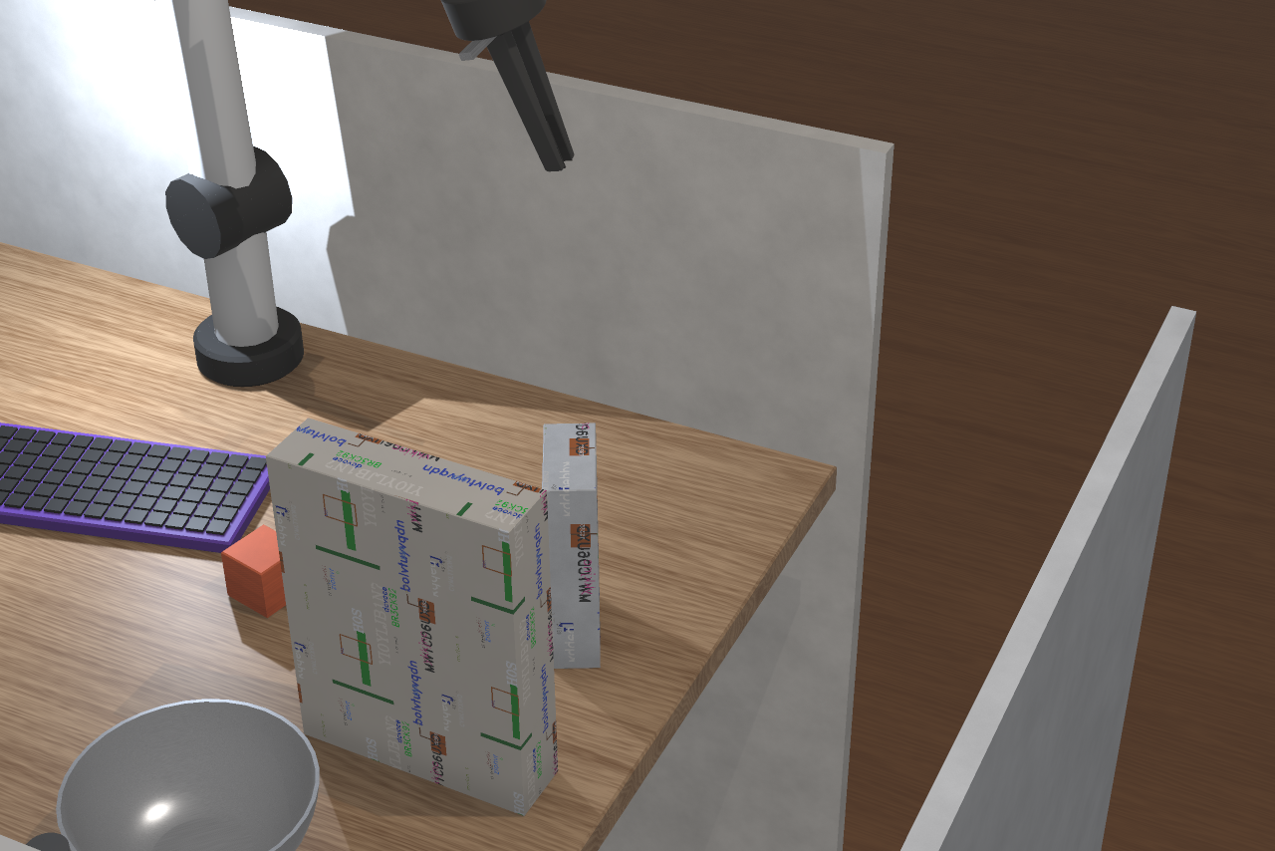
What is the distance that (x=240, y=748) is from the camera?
1535 mm

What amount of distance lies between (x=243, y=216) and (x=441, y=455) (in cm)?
28.8

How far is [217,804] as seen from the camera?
1.53m

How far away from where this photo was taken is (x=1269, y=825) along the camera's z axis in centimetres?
251.5

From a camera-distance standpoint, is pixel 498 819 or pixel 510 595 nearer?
pixel 510 595

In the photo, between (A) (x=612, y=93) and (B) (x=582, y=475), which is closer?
(B) (x=582, y=475)

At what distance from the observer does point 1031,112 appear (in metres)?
4.09

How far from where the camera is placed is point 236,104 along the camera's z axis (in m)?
1.86

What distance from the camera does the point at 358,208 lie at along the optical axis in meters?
2.04

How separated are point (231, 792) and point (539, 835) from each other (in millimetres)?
234

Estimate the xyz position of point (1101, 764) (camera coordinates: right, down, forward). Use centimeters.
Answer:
(41.3, 30.2, 182.8)

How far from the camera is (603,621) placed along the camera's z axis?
170.9 cm

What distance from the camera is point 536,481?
1.87 m

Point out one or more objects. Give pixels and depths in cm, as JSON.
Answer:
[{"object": "keyboard", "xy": [128, 487], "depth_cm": 183.6}]

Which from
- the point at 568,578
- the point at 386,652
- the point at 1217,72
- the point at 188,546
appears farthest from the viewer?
the point at 1217,72

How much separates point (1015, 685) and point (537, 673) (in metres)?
0.36

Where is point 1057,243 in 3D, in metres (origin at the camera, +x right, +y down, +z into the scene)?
(0.750, -0.325, 3.667)

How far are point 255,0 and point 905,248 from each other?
1724mm
